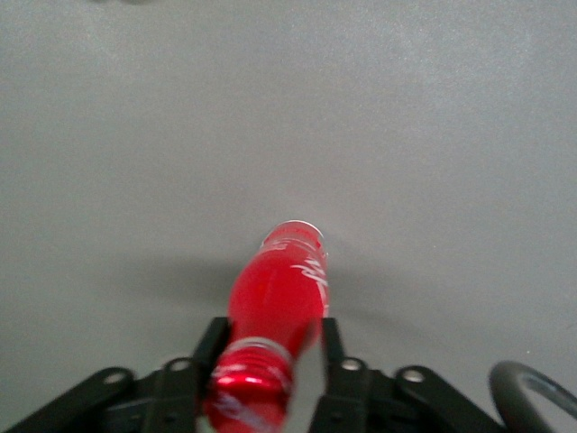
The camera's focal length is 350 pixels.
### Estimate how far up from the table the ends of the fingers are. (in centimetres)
13.6

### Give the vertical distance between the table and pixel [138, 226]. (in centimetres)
0.0

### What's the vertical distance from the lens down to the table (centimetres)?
27.8

